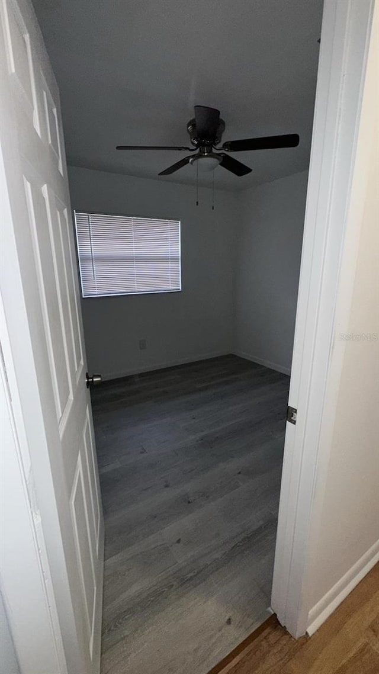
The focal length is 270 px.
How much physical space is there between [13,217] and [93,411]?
8.63 feet

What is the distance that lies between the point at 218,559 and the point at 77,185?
3.43 meters

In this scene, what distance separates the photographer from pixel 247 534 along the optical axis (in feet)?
4.94

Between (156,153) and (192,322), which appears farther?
(192,322)

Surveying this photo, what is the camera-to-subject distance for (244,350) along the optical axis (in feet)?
14.2

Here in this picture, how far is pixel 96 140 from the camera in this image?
2.24 metres

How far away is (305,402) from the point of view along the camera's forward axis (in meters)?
0.85

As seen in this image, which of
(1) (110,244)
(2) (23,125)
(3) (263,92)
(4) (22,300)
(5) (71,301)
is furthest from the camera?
(1) (110,244)

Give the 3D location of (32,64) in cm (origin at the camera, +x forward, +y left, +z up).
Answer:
(64, 37, 64)

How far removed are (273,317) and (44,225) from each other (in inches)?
138

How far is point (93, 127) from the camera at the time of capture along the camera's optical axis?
6.73 ft

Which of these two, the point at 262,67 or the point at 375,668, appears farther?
the point at 262,67

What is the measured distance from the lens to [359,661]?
1.01 m

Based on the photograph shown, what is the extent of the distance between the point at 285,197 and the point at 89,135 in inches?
91.7

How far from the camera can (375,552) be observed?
136 cm

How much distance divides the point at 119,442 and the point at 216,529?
1.07 meters

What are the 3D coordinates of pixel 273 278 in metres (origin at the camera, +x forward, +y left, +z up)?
(3.71, -1.15, 0.79)

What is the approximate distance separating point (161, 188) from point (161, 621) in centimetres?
379

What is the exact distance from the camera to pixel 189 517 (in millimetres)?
1607

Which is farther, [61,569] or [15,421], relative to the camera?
[61,569]

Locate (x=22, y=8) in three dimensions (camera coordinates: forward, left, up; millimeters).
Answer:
(595, 366, 719)

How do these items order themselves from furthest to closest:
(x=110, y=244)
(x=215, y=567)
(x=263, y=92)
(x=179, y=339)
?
(x=179, y=339) → (x=110, y=244) → (x=263, y=92) → (x=215, y=567)

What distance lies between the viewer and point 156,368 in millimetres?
3844
